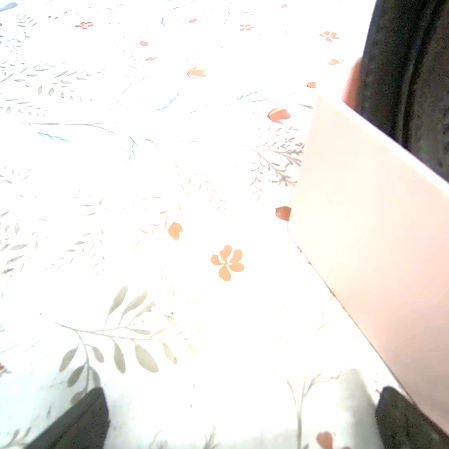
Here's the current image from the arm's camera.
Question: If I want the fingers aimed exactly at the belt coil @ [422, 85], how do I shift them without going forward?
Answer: 49 mm right / 91 mm up

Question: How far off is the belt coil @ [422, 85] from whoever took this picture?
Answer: 75 mm

